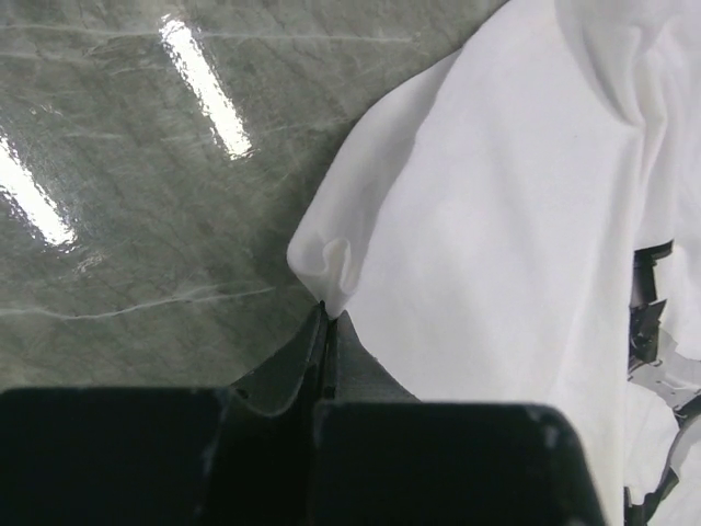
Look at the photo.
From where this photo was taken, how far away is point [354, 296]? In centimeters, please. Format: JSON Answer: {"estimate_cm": 21}
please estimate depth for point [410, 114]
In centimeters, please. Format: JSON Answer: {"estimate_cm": 20}
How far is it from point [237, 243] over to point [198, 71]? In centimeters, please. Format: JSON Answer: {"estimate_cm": 7}
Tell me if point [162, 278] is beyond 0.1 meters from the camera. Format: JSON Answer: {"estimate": true}
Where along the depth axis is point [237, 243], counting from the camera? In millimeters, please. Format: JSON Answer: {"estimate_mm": 187}
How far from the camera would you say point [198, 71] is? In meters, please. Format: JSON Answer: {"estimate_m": 0.17}
